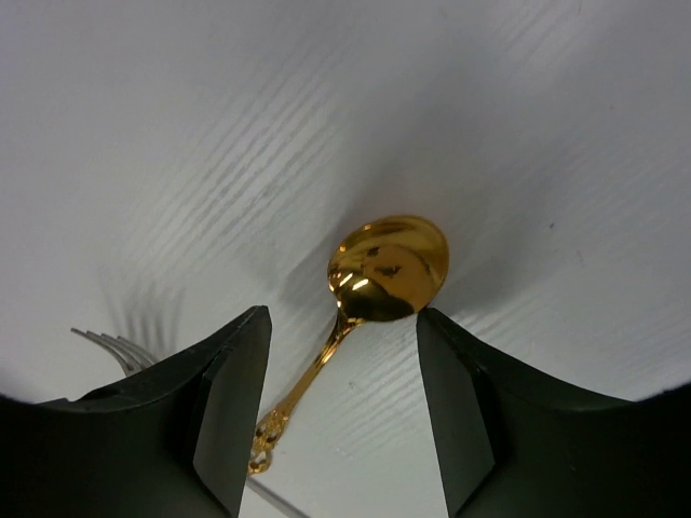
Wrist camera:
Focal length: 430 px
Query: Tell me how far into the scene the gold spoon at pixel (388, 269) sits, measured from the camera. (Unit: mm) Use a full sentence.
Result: The gold spoon at pixel (388, 269) is at a depth of 136 millimeters.
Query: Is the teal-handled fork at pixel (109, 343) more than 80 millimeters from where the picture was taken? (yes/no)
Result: yes
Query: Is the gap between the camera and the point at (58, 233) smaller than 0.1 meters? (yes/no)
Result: no
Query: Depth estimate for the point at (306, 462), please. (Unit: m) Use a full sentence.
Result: From the viewpoint of this photo, the point at (306, 462) is 0.195 meters away.
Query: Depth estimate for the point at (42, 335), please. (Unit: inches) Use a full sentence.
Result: From where the picture was taken, the point at (42, 335) is about 7.6 inches away.
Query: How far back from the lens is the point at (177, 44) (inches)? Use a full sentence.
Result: From the lens, the point at (177, 44) is about 5.0 inches away.
